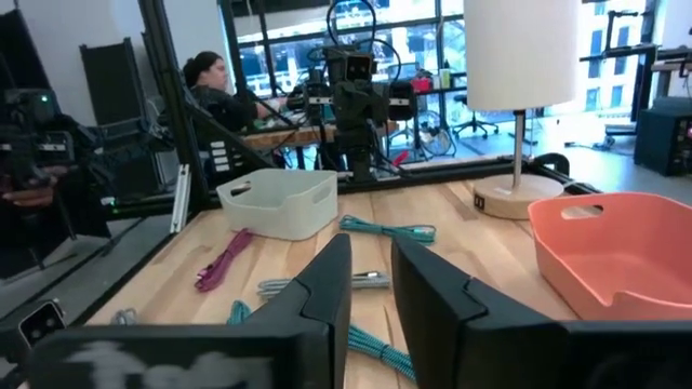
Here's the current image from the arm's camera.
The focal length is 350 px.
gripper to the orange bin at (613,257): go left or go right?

Right

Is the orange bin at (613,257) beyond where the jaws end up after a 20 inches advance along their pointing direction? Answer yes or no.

No

